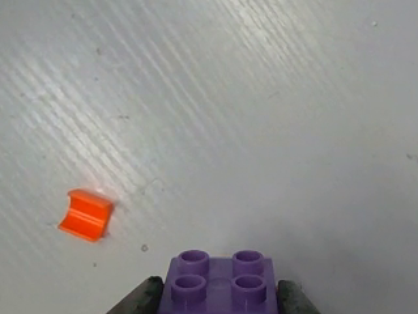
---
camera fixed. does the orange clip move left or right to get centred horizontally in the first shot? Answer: Right.
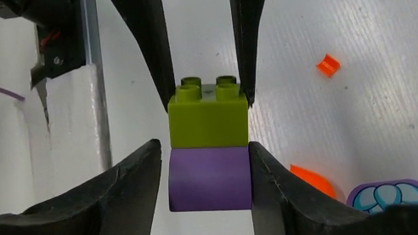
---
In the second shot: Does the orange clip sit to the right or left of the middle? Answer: Right.
